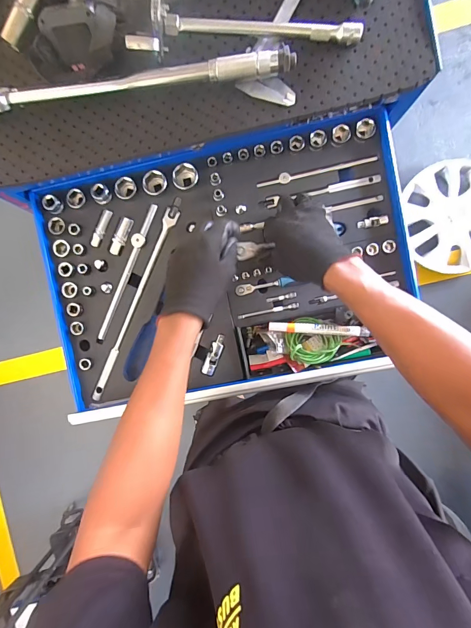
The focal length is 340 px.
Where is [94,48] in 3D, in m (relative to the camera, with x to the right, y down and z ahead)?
(-0.187, -0.348, 0.454)

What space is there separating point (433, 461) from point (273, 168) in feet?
1.821

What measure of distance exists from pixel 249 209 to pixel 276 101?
153 millimetres

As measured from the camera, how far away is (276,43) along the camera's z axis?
48.0cm

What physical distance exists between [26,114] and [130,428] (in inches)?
19.22

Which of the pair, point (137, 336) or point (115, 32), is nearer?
point (115, 32)

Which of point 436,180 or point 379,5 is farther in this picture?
point 436,180

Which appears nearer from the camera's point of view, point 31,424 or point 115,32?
point 115,32

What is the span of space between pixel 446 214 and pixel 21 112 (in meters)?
1.458

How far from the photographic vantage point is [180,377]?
39.9 cm

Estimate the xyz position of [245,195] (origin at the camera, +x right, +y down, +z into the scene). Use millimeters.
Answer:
(15, -196, 577)

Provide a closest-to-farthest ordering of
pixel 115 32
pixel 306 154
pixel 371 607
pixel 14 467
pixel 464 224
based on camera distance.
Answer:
pixel 371 607, pixel 115 32, pixel 306 154, pixel 464 224, pixel 14 467

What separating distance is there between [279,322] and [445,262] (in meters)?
1.126

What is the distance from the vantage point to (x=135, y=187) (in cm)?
57.1

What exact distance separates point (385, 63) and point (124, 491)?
628 millimetres

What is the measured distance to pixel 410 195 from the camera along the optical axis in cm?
142.2

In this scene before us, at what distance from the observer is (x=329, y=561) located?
0.154m

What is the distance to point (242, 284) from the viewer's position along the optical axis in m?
0.573

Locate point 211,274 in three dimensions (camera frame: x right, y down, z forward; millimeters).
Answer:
(-31, -49, 430)

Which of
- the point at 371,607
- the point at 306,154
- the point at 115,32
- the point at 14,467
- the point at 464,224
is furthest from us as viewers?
the point at 14,467

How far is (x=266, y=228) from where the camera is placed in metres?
0.545

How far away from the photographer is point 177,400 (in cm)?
39.6

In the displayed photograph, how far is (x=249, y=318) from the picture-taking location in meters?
0.575
